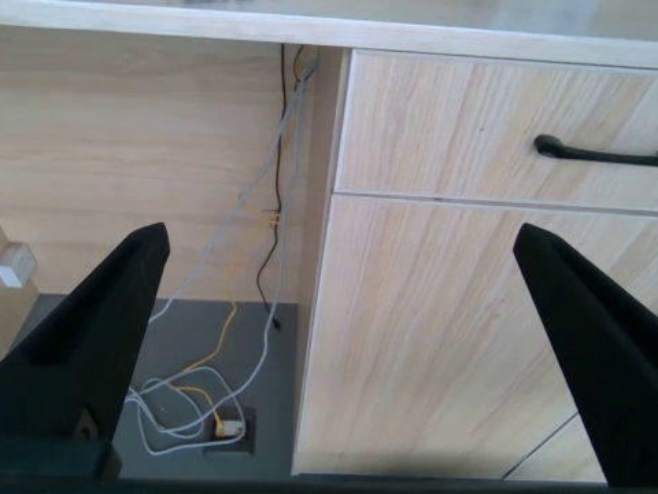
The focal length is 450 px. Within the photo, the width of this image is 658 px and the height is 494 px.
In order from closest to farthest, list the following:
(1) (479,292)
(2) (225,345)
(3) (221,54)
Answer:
1. (1) (479,292)
2. (3) (221,54)
3. (2) (225,345)

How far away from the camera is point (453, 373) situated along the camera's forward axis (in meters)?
0.60

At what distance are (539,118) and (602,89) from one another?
0.130 feet

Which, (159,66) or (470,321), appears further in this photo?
(159,66)

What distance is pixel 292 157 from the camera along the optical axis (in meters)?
0.94

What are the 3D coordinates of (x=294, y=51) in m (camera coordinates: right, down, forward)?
(-0.058, -0.332, 0.790)

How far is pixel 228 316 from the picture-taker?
123.7 centimetres

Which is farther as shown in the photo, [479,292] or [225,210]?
[225,210]

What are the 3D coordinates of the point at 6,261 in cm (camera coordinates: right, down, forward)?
(-76.1, 3.4, 105.7)

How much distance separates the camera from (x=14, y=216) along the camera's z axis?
105.8 centimetres

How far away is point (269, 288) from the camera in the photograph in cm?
123.9

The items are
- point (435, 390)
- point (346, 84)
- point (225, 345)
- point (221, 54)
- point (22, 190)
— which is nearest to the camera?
point (346, 84)

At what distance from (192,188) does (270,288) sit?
36.8cm

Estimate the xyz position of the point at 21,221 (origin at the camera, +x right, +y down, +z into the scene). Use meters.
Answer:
(-0.733, -0.060, 1.072)

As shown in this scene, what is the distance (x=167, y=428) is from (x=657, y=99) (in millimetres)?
1067

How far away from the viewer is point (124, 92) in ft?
2.78

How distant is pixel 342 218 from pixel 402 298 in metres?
0.13

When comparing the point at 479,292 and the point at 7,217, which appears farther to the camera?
the point at 7,217

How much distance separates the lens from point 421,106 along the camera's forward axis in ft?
1.03

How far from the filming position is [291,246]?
3.699ft

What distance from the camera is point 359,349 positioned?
21.70 inches

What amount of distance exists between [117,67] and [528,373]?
2.723 feet

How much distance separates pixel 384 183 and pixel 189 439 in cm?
90.8
